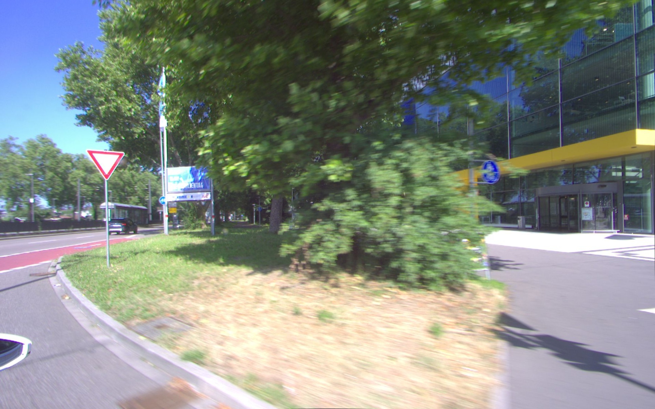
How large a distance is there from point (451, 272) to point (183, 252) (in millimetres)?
8771

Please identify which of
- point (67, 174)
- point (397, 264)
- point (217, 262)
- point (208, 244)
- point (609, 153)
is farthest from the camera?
point (67, 174)

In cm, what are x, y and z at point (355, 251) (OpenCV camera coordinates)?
(60, 86, 742)

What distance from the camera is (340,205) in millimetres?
5649

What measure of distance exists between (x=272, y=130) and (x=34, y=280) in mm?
6991

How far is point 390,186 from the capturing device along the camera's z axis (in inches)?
207

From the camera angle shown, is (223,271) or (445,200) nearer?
(445,200)

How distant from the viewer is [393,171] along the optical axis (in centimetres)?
568

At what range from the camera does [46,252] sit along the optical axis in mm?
14464

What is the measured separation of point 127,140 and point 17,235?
10718mm

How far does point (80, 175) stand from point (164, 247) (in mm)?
75596

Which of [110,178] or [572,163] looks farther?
[572,163]

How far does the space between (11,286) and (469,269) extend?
9563 mm

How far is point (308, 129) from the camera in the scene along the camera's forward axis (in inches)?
217

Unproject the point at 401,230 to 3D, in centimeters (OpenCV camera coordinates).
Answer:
(115, 29, 523)

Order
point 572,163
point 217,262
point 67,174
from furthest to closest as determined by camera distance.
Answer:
1. point 67,174
2. point 572,163
3. point 217,262

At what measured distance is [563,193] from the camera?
2127 cm

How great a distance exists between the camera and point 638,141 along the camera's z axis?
633 inches

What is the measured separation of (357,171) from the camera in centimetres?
564

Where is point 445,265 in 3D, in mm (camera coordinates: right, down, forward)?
(1914, 862, 5458)

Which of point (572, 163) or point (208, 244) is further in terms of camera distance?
point (572, 163)

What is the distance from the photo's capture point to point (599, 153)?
1796cm

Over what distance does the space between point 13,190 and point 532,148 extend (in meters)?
89.2
